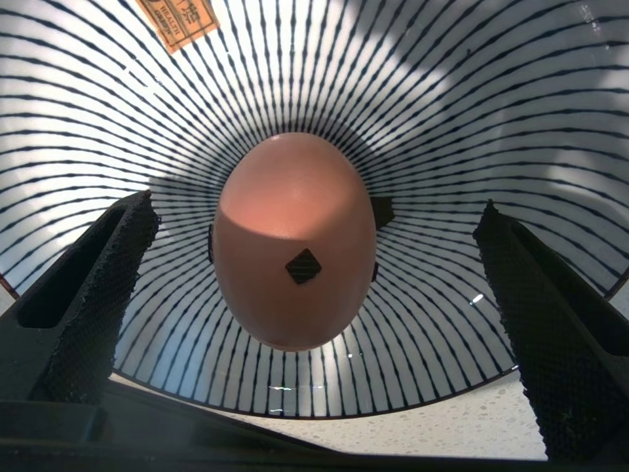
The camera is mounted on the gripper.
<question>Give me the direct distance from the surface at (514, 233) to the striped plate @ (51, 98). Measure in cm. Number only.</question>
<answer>13</answer>
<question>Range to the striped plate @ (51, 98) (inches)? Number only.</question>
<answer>5</answer>
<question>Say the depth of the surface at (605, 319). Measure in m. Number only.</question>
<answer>0.09</answer>
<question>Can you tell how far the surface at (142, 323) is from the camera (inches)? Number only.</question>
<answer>6</answer>
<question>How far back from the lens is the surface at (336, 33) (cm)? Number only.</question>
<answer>12</answer>
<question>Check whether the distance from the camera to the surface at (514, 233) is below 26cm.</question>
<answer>yes</answer>
